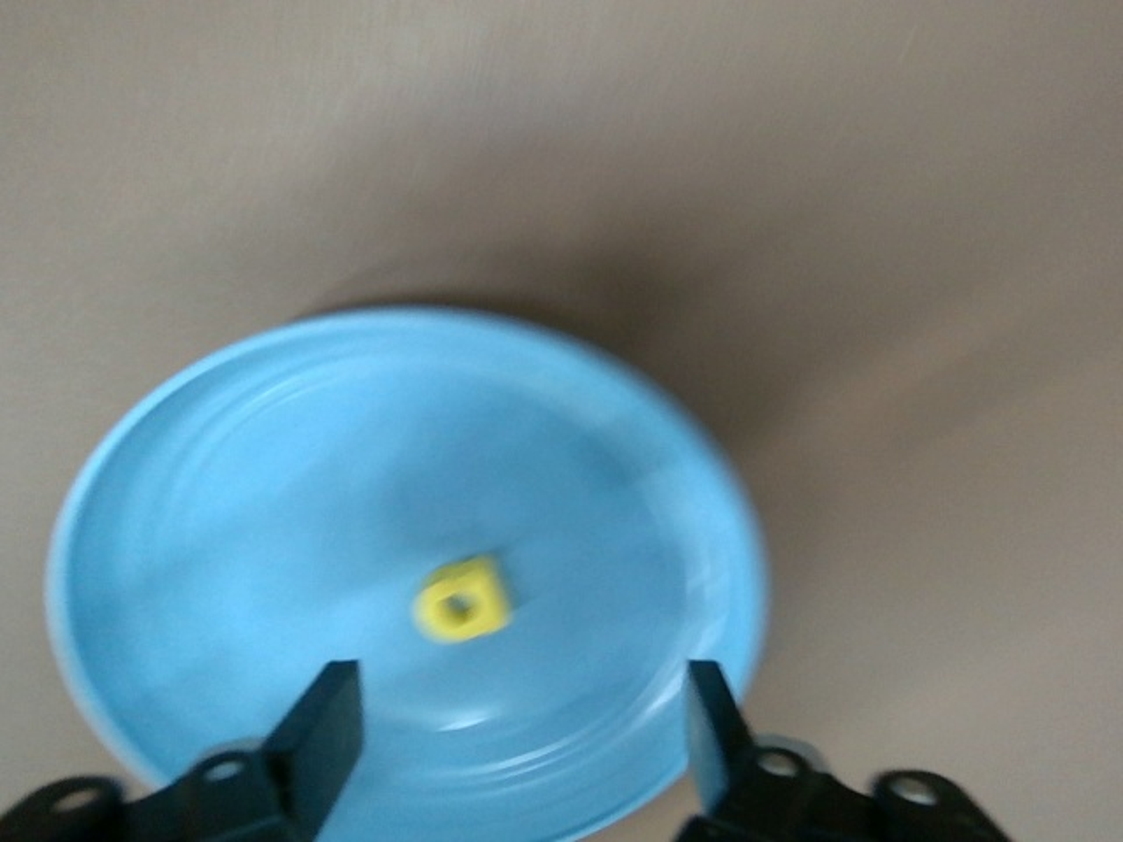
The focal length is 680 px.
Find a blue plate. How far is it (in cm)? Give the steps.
Position in the image: (211, 472)
Edge pixels: (46, 575), (762, 575)
Apparent size = 762 - 46 = 716 px
Actual size ≈ 19.1 cm
Depth = focal length × actual size / apparent size = 680 × 19.1 / 716 = 18.1 cm
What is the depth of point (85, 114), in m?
0.160
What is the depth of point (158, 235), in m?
0.171
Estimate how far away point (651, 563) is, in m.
0.207
